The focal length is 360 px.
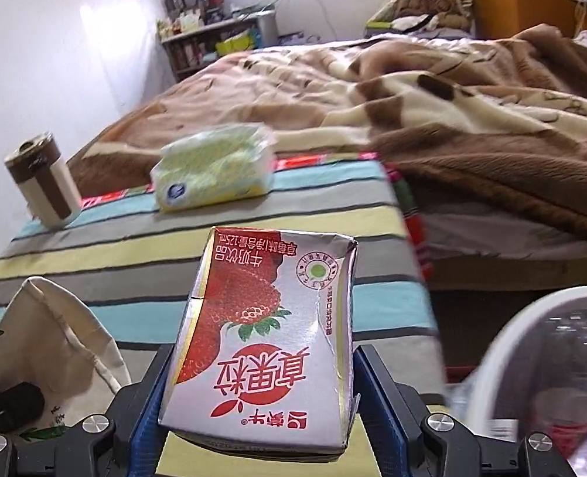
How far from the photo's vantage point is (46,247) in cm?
42.0

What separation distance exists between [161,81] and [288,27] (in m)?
1.010

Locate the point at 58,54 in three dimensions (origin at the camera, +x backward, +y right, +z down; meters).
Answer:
(-1.289, -1.087, -0.909)

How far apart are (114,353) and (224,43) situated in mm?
2382

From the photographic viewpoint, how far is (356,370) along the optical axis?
0.340ft

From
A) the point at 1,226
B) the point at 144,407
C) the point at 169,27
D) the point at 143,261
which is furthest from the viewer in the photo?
the point at 169,27

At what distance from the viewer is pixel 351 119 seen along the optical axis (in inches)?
25.52

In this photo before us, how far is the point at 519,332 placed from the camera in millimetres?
196

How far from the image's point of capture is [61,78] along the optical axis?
132.9 centimetres

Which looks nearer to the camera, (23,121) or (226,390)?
(226,390)

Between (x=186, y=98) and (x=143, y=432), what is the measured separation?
40.98 inches

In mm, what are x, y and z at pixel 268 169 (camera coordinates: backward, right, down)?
(-408, -28, -80)

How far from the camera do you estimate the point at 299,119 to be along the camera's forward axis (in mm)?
720

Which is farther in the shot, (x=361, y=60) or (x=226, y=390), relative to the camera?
(x=361, y=60)

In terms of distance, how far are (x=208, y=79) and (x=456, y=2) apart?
1.889m

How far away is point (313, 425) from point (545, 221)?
19.34 inches

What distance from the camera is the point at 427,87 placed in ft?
2.105

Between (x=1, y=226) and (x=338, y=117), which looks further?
(x=1, y=226)

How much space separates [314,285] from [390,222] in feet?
0.752

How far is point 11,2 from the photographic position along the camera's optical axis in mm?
945

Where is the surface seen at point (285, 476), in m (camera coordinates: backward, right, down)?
(-0.164, -0.002, 0.127)

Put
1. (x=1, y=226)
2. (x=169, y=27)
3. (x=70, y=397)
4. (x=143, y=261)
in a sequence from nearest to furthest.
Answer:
(x=70, y=397) < (x=143, y=261) < (x=1, y=226) < (x=169, y=27)

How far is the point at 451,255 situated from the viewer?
1.609ft
